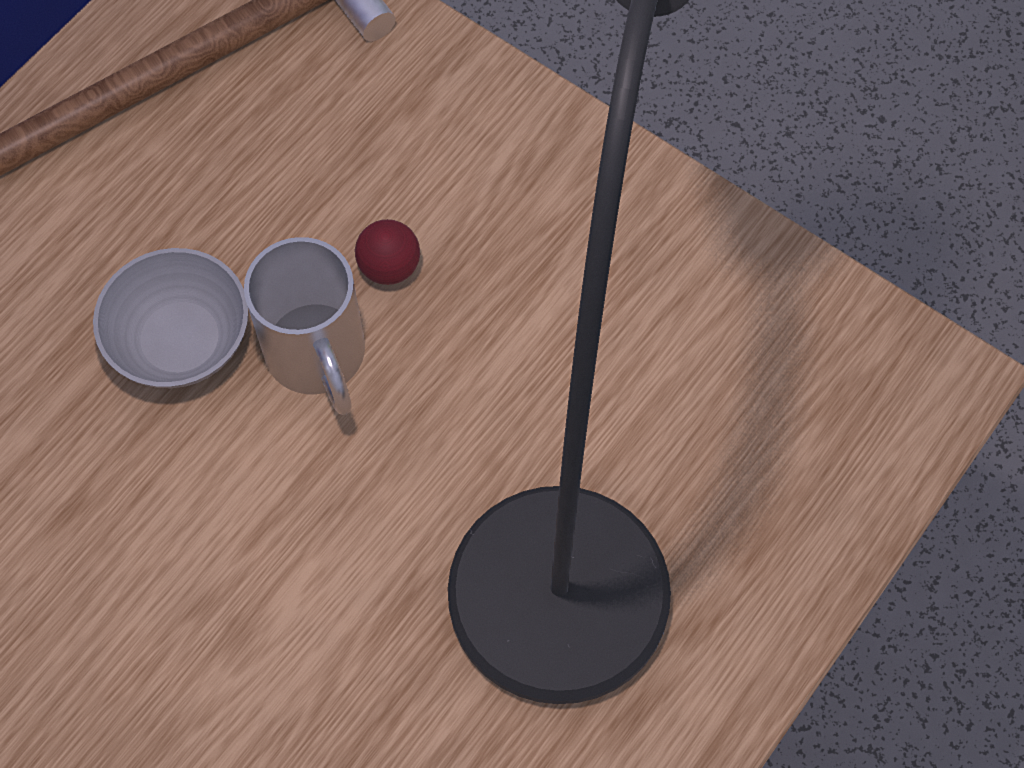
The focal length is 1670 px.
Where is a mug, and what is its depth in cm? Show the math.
Pixel: (306, 300)
Edges: (258, 337), (360, 318)
Size in pixels = sqrt((360 - 258)^2 + (337 - 318)^2) = 104 px
Physical size ≈ 6.4 cm
Depth = focal length * physical size / size in pixels = 1670 * 6.4 / 104 = 102.8 cm
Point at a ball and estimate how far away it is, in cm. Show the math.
Pixel: (387, 252)
Edges: (387, 219), (387, 284)
Size in pixels = 284 - 219 = 65 px
Physical size ≈ 4.2 cm
Depth = focal length * physical size / size in pixels = 1670 * 4.2 / 65 = 107.9 cm
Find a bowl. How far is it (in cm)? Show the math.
Pixel: (170, 318)
Edges: (170, 248), (170, 387)
Size in pixels = 387 - 248 = 139 px
Physical size ≈ 9.1 cm
Depth = focal length * physical size / size in pixels = 1670 * 9.1 / 139 = 109.3 cm
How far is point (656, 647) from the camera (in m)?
0.993
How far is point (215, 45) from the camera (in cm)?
115.9
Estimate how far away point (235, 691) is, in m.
0.995
